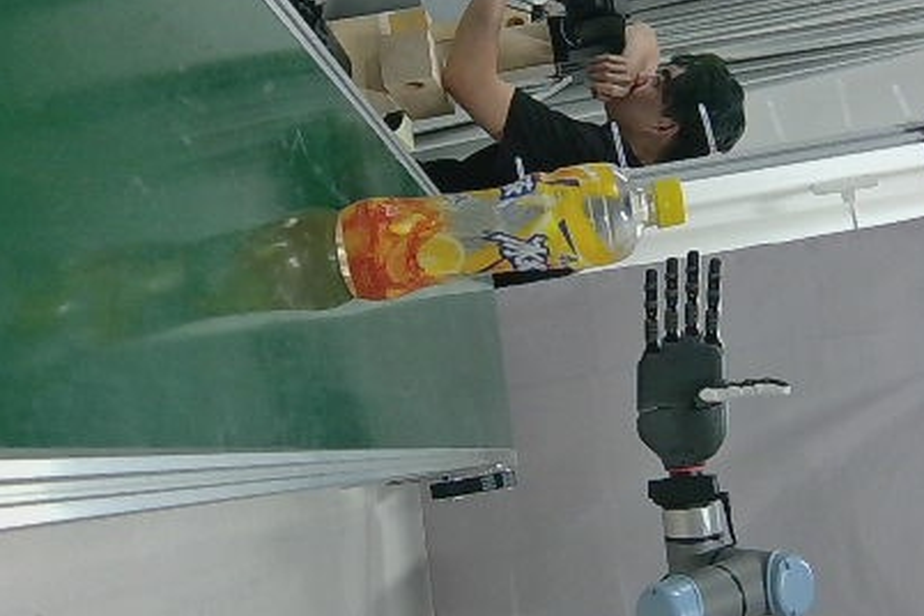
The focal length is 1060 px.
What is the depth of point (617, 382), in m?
1.68
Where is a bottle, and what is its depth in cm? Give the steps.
Pixel: (580, 217)
Edge pixels: (345, 207), (360, 298)
Size in pixels = √((360 − 345)² + (298 − 207)²) = 92 px
Real size ≈ 5.9 cm
Distance = focal length × real size / size in pixels = 1060 × 5.9 / 92 = 68.0 cm
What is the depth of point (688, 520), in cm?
128.1
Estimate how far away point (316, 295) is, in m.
0.61
